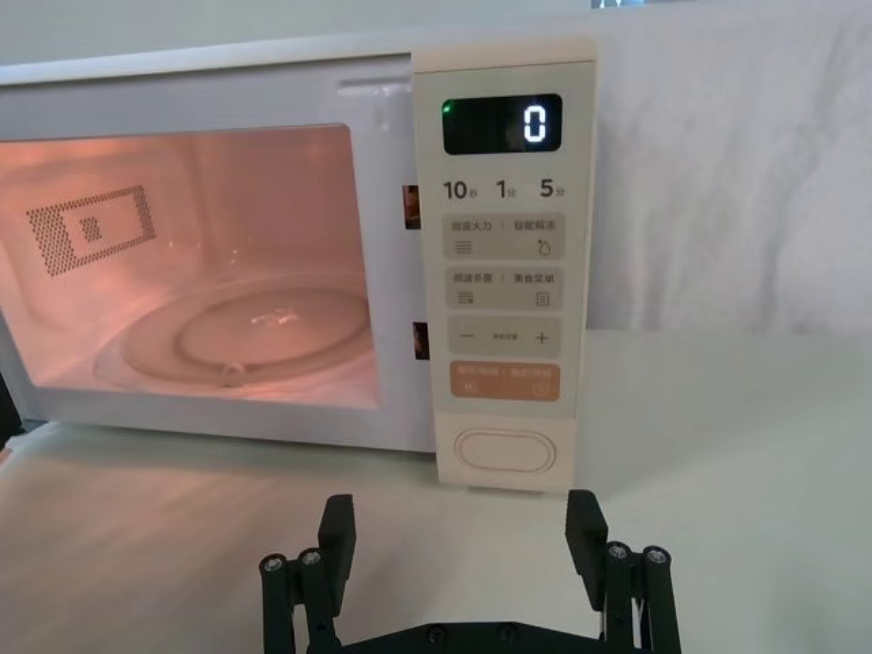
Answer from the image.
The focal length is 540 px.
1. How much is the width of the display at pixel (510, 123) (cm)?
2cm
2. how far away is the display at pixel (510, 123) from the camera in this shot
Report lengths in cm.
24cm
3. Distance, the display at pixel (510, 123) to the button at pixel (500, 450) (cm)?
18cm
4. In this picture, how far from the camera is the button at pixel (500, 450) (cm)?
31cm
